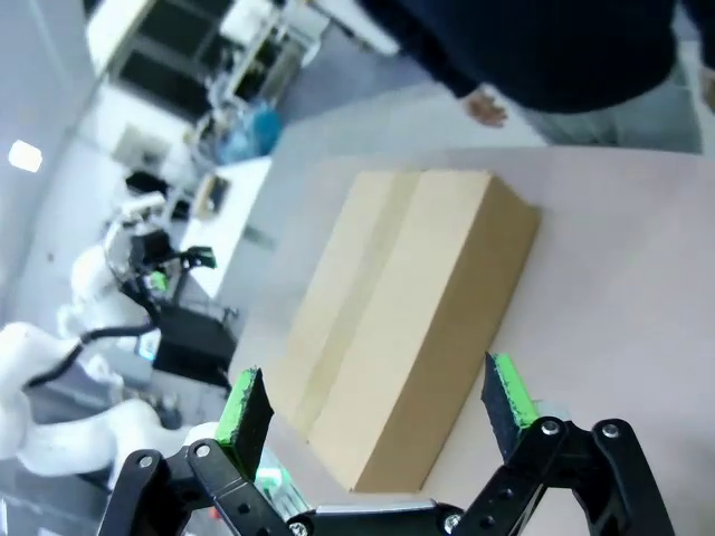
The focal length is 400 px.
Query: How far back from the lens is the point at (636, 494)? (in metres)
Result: around 0.07 m
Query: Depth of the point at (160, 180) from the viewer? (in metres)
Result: around 5.16 m
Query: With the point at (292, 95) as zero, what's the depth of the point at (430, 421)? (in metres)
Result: around -4.37 m
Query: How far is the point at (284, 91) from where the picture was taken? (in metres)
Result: around 5.11 m
